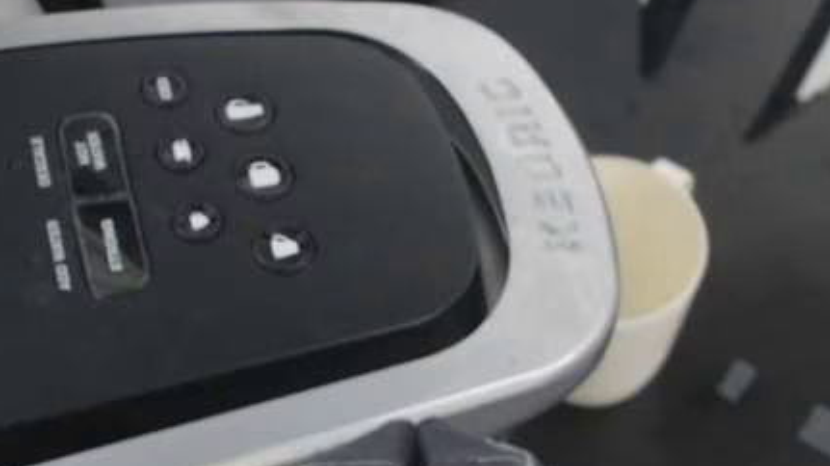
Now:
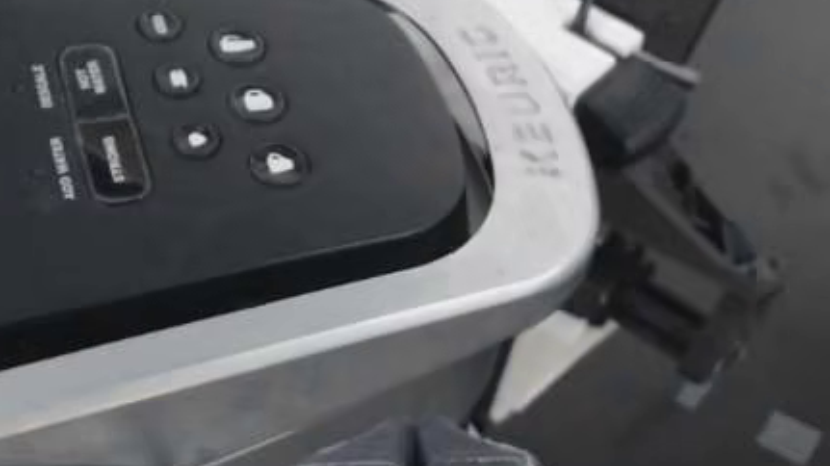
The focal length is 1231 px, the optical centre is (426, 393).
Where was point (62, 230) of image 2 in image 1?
[57, 325]
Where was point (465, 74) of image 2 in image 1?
[483, 135]
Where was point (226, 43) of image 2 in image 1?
[232, 108]
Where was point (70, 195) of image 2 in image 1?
[66, 286]
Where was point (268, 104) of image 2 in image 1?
[275, 179]
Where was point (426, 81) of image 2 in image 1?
[442, 146]
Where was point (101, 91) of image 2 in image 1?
[101, 167]
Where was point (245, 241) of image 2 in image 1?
[245, 335]
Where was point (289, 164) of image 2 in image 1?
[294, 248]
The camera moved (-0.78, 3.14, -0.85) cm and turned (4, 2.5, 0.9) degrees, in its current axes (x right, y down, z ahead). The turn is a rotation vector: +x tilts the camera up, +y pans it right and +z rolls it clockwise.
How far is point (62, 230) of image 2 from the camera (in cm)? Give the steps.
In image 1: (57, 325)
Lens distortion: small
Without the rotation = (57, 325) rotated by (-4, -2.5, -0.9) degrees = (-2, 417)
Shift in y = 417 − 230 = 187 px
Pixels from centre = 417 − 393 = 24 px
Depth = (focal length × move down − pixels from centre × move ahead) / shift = (1231 × 3.14 − 24 × (-0.85)) / 187 = (3865.34 − (-20.4)) / 187 = 3885.74 / 187 = 20.8 cm
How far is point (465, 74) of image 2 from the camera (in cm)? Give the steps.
In image 1: (483, 135)
Lens distortion: small
Without the rotation = (483, 135) rotated by (-4, -2.5, -0.9) degrees = (426, 223)
Shift in y = 223 − 74 = 149 px
Pixels from centre = 223 − 393 = -170 px
Depth = (focal length × move down − pixels from centre × move ahead) / shift = (1231 × 3.14 − (-170) × (-0.85)) / 149 = (3865.34 − 144.5) / 149 = 3720.84 / 149 = 25.0 cm
